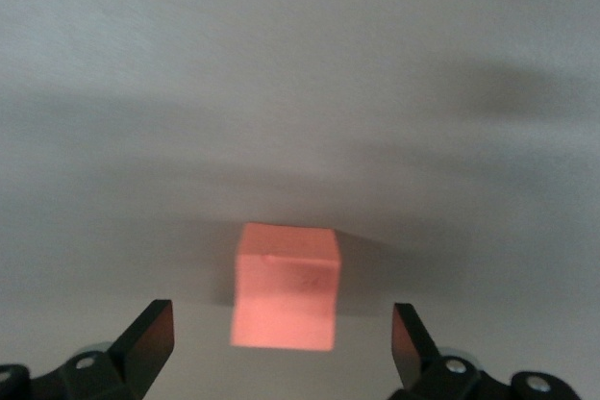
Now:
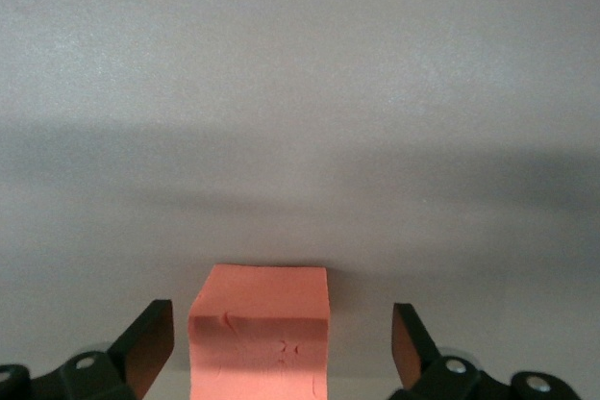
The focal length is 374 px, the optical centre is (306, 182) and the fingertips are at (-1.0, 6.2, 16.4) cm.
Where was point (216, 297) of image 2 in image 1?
[251, 246]
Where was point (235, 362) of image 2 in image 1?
[266, 291]
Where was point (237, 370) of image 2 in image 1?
[268, 297]
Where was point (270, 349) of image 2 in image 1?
[294, 282]
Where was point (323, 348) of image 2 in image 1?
[334, 285]
